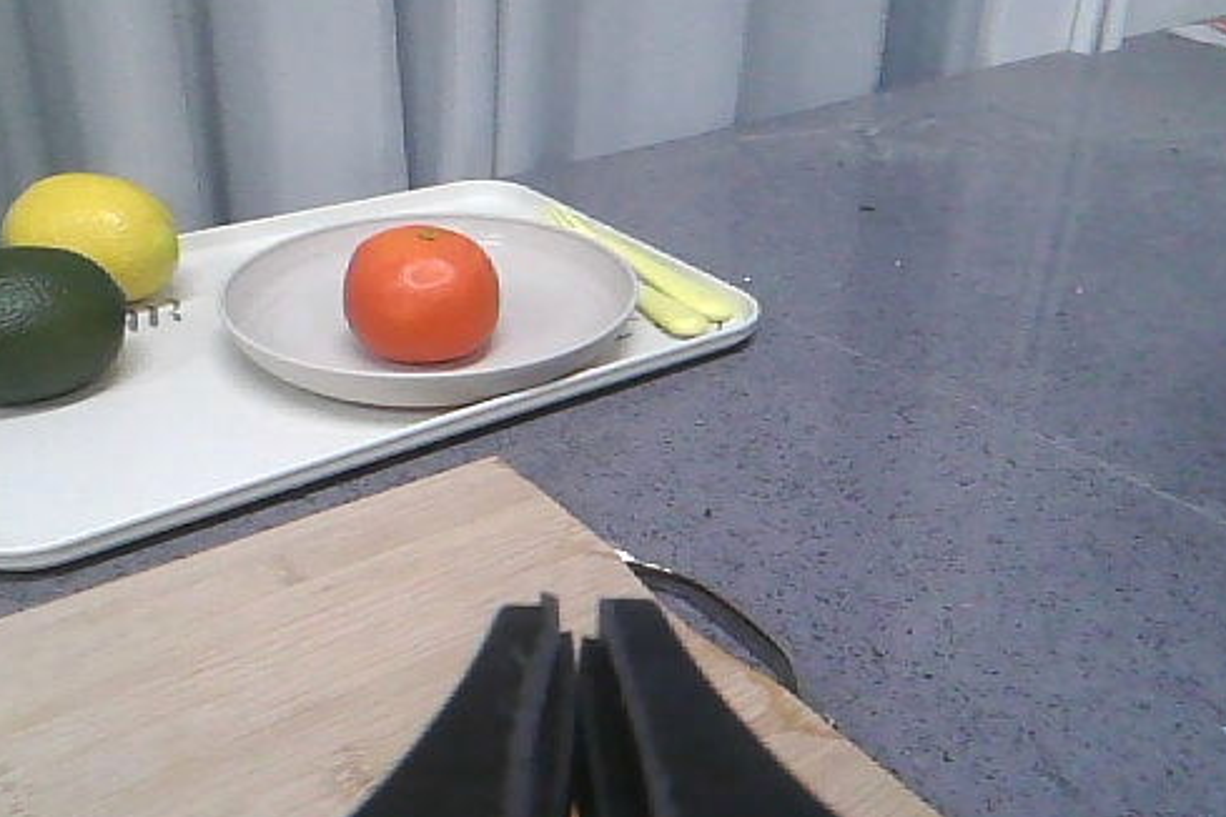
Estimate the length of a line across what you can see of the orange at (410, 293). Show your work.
Actual size ≈ 6.7 cm
Edge pixels: (344, 293), (497, 293)
Size in the image = 497 - 344 = 153 px
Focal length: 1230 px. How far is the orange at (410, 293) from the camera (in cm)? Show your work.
Depth = focal length · actual size / size in the image = 1230 · 6.7 / 153 = 53.9 cm
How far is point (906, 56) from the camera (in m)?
1.09
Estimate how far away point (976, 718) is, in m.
0.38
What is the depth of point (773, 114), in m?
1.03
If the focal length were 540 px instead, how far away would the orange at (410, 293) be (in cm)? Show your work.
Depth = focal length · actual size / size in the image = 540 · 6.7 / 153 = 23.6 cm
